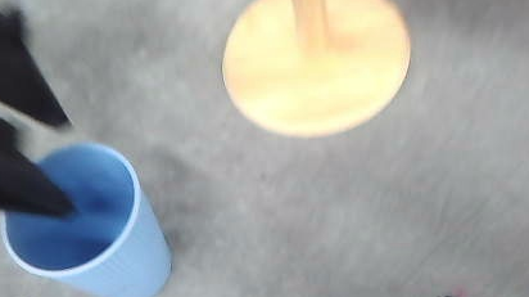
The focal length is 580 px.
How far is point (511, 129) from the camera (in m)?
0.42
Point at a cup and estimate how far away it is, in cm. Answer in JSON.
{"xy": [111, 225], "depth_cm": 40.9}
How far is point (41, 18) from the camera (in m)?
0.56
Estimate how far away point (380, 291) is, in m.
0.39
